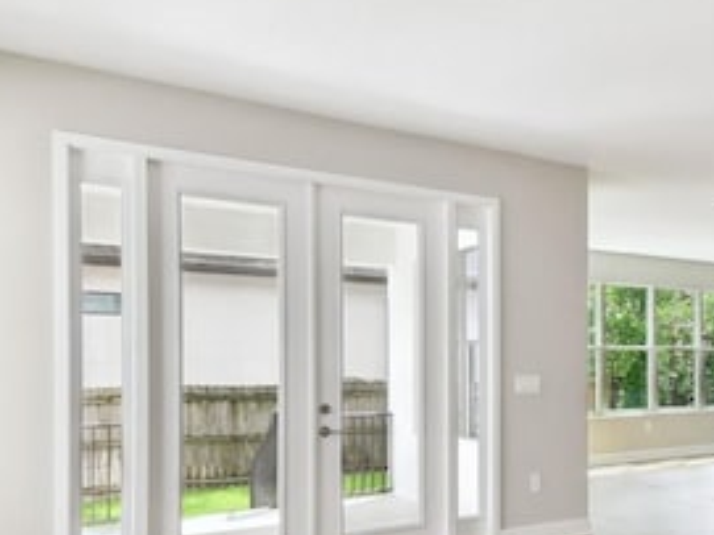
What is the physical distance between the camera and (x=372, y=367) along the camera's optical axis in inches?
185

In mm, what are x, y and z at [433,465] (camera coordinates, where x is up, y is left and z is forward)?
(-1254, -487, 4786)

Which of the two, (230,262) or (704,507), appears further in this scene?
(704,507)

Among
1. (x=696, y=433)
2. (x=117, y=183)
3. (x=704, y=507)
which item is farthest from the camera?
(x=696, y=433)

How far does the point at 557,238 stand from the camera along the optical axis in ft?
17.5

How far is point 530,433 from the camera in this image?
199 inches

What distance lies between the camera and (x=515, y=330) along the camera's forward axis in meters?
5.08

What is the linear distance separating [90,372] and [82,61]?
1470mm

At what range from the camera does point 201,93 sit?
4.47m

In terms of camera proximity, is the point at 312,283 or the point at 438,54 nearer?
the point at 438,54

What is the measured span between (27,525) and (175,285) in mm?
1320

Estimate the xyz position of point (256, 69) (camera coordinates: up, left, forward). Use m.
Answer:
(0.93, 0.44, 4.10)

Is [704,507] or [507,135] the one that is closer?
[507,135]

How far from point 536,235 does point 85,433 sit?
2.98 metres

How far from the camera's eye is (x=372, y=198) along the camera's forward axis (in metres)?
4.81

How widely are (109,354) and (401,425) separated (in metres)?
1.66

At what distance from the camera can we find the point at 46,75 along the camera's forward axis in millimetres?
4169

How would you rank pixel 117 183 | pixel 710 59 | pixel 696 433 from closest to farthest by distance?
pixel 710 59
pixel 117 183
pixel 696 433

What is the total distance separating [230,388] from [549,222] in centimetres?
242

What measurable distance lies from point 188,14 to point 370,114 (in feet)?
4.35

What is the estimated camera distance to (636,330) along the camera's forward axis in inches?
379

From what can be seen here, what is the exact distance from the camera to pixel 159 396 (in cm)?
417

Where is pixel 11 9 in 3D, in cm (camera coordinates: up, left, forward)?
(100, 132, 365)
